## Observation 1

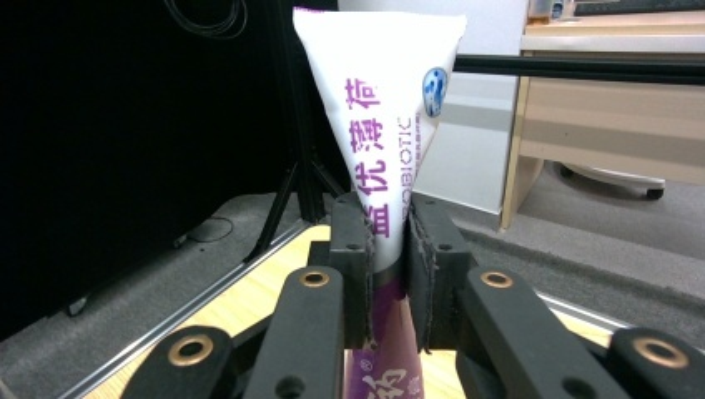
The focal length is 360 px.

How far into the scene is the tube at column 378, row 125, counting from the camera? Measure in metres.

0.083 m

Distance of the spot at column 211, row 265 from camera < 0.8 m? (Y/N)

N

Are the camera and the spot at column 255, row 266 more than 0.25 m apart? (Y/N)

Y

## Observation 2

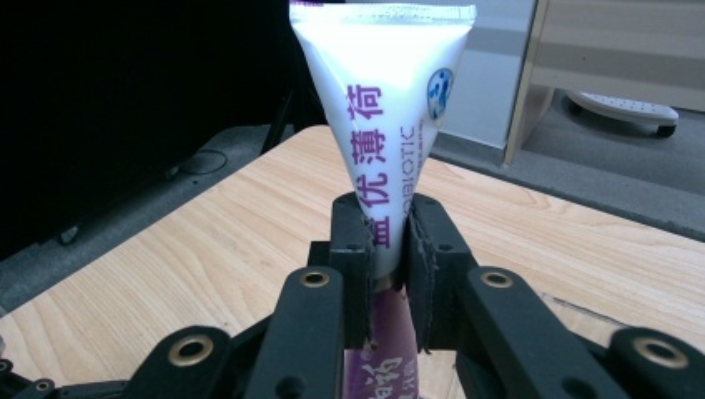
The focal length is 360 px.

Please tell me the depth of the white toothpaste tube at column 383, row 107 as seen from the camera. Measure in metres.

0.077 m

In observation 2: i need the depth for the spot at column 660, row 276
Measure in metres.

0.258 m

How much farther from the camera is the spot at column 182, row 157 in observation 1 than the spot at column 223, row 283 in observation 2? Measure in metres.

1.123 m

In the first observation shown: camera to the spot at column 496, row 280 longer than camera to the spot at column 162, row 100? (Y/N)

N

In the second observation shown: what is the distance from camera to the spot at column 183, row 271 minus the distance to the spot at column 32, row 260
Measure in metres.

-0.925 m

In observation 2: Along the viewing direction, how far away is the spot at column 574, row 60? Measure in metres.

1.069 m

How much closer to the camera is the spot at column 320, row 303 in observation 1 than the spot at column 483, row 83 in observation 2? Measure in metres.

1.196 m

